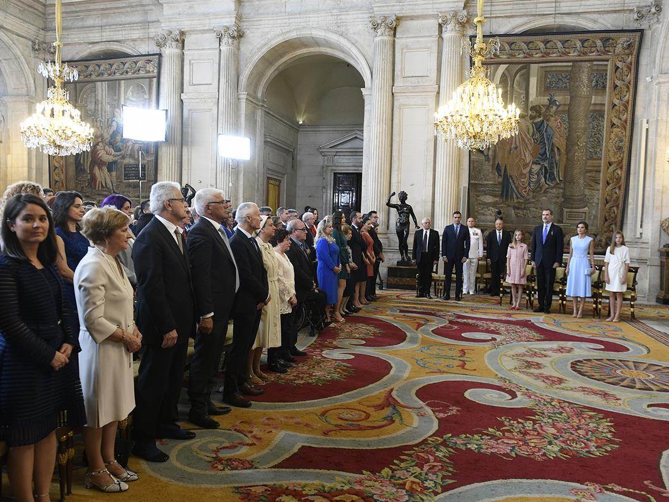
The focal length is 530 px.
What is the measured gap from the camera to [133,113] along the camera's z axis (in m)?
12.7

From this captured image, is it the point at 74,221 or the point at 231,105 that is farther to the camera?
the point at 231,105

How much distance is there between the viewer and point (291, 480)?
2.96 metres

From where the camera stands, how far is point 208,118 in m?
13.4

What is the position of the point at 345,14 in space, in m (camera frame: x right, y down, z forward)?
(0.25, -5.64, 12.62)

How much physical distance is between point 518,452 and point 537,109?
33.4 ft

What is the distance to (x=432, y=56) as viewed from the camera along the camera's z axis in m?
12.0

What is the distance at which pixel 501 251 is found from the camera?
36.8 ft

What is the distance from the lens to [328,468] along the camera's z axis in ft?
10.2

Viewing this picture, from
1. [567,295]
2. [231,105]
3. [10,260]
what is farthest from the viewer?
[231,105]

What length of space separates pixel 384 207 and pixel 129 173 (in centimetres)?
688

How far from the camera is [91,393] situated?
8.63ft

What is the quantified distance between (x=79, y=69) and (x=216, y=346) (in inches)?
532

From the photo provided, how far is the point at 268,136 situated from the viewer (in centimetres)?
1566

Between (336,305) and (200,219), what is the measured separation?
171 inches

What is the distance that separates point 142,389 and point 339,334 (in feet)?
13.0

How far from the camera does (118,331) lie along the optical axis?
2652 mm

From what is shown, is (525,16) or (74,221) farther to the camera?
(525,16)

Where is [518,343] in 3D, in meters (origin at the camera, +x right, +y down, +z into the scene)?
(2.31, 1.16, 6.66)

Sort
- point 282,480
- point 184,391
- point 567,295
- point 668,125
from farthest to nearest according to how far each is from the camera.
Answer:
point 668,125, point 567,295, point 184,391, point 282,480

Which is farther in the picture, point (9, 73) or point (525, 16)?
point (9, 73)

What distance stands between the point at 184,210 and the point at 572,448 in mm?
2985

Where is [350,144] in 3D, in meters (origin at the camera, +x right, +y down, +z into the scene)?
(0.54, -3.74, 18.46)
